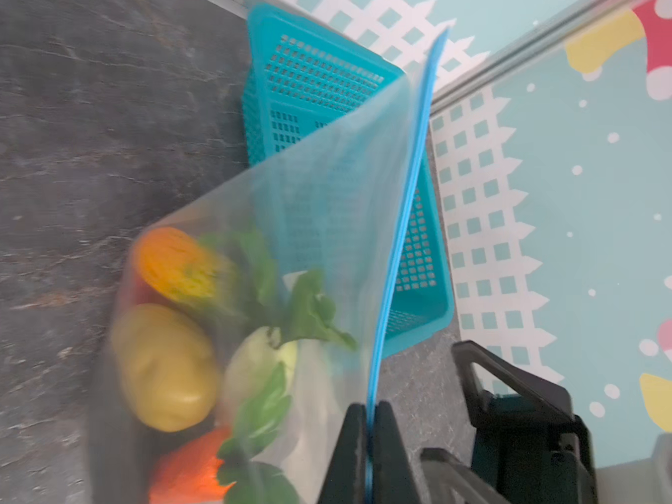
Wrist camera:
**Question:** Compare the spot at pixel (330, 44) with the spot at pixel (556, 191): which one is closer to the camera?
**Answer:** The spot at pixel (330, 44)

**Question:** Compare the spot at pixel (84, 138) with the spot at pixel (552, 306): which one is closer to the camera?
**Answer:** The spot at pixel (84, 138)

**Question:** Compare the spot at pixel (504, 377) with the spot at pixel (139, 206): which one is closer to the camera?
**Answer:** The spot at pixel (504, 377)

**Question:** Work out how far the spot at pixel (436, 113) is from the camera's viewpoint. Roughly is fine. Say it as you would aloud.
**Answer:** Seven hundred forty-two millimetres

